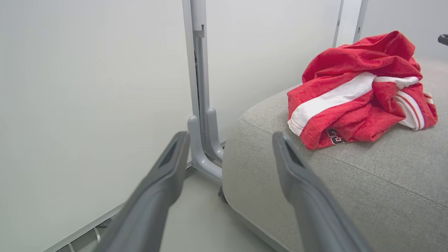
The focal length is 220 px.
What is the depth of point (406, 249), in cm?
26.5
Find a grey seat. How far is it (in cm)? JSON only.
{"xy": [424, 185], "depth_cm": 26.7}
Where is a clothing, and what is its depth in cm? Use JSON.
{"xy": [359, 95], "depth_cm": 33.6}
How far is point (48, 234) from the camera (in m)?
0.459
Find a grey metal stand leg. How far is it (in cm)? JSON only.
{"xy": [203, 163], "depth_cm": 74.1}
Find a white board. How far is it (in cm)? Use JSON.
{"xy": [73, 110], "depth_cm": 43.3}
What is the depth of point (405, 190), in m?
0.272
